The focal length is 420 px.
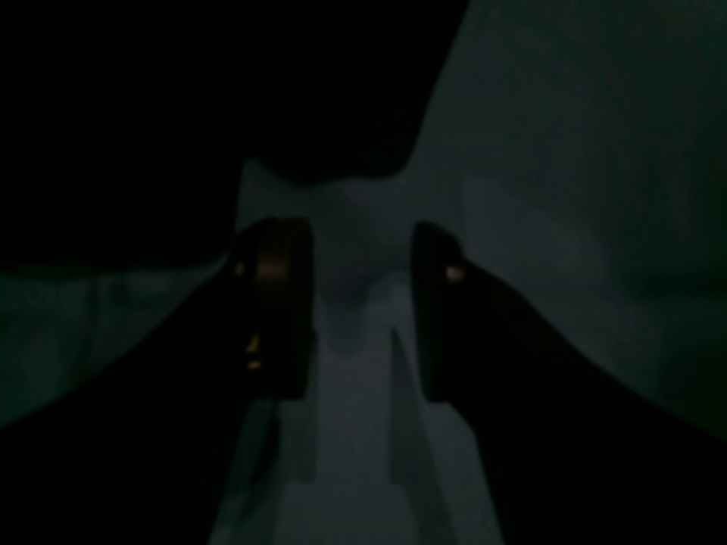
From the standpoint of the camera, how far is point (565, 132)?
0.159 metres

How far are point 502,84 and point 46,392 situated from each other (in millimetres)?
213

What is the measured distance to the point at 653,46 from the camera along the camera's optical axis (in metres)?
0.158

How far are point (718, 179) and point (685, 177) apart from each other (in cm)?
1.3

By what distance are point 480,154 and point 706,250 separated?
0.096 m

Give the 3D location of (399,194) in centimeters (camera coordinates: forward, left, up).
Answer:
(16.0, -1.4, 3.0)

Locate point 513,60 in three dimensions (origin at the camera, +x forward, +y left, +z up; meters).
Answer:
(0.159, -0.057, 0.081)

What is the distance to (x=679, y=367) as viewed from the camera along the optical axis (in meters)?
0.163

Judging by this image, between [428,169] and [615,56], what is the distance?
0.083 meters

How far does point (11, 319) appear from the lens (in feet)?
0.525

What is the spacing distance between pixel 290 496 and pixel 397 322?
8.0 cm

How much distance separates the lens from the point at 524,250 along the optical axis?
0.160 metres

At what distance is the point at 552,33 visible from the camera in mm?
159

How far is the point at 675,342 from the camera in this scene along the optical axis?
162mm

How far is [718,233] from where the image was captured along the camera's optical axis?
16.1 cm

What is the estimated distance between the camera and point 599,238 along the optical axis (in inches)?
6.30

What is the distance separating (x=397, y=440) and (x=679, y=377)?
0.114 meters

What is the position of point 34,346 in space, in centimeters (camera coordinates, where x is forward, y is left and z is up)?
(16.0, 12.9, -2.9)
